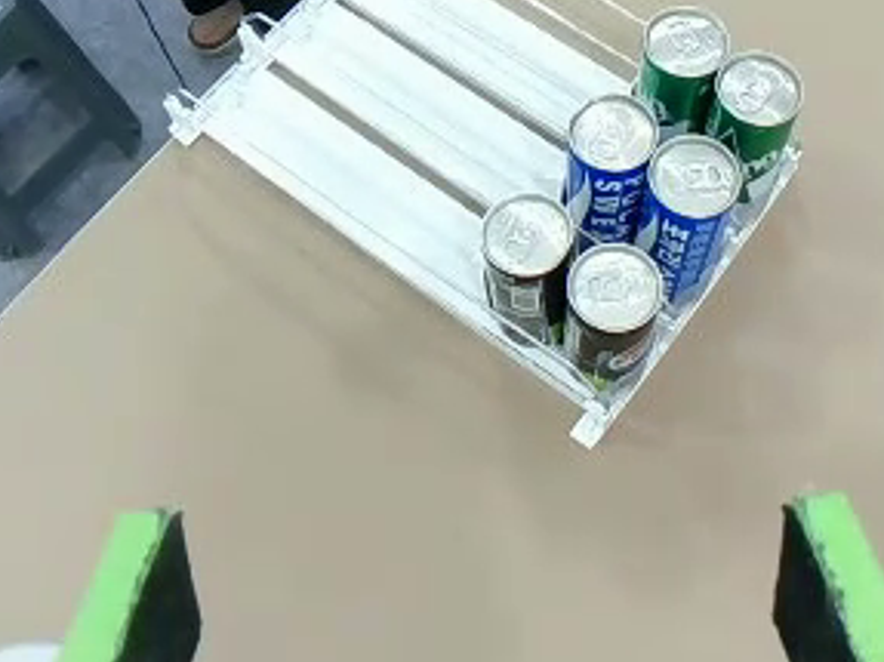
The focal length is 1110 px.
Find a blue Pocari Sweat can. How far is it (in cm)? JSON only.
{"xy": [611, 140], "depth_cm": 61.6}
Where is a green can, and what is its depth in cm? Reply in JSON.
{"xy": [753, 115], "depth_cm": 62.0}
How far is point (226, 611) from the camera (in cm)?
63.4
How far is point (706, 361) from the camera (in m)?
0.70
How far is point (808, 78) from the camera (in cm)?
79.6
